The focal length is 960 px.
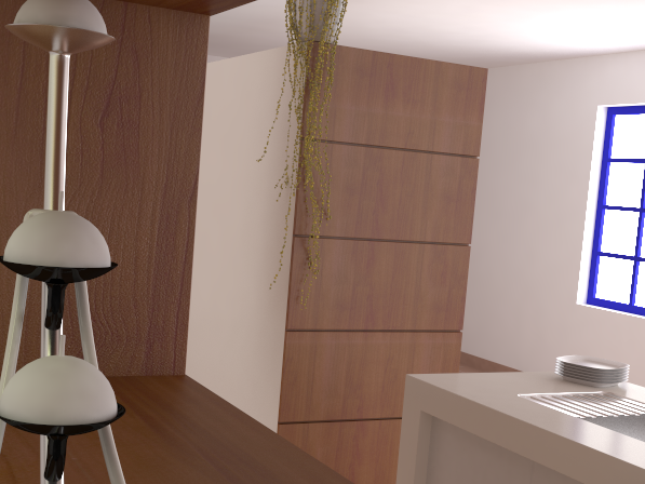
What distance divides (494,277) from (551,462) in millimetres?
5326

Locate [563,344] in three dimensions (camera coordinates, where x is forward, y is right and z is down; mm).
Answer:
(7088, 1783, 757)

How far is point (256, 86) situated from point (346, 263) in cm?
95

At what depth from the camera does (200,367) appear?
4.91 meters

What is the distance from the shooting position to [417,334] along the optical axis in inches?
170

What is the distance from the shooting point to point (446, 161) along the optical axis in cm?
430

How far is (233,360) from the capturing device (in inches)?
178

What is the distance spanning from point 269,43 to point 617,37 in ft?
9.06

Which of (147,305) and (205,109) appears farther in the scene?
(205,109)

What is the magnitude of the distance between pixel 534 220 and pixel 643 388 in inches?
164

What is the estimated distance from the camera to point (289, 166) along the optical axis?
407 cm

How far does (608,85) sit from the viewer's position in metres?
6.82

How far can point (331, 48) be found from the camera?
3990 mm

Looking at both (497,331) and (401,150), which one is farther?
(497,331)

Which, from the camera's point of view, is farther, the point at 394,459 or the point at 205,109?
the point at 205,109

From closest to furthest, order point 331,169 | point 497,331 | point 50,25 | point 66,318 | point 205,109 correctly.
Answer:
point 50,25 < point 66,318 < point 331,169 < point 205,109 < point 497,331

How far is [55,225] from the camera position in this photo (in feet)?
1.10

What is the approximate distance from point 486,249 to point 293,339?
4224mm

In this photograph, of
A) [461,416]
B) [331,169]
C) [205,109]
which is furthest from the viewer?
[205,109]

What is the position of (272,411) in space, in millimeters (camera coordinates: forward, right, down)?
(4102, -214, 729)

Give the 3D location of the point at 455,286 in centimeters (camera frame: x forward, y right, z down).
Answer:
(438, 61, 21)

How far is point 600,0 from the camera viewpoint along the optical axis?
510cm

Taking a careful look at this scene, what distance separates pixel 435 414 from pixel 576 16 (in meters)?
3.28
